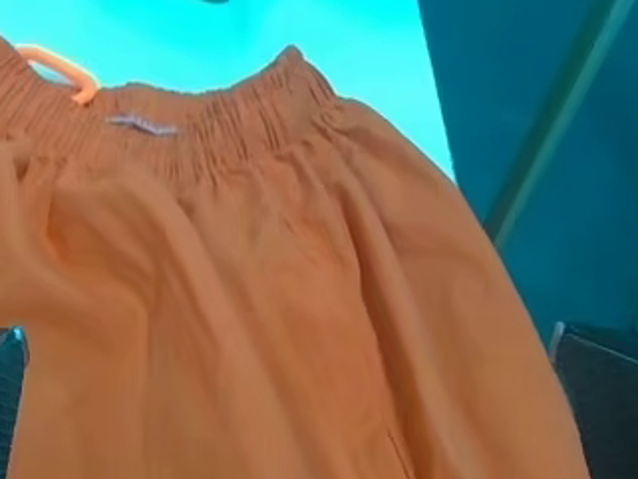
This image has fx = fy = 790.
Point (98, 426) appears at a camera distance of 18.8 cm.
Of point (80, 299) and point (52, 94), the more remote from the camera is point (52, 94).
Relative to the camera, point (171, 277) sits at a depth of 22.6 cm.
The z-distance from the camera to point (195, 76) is 33.9 cm.
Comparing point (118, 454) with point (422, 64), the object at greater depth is point (422, 64).
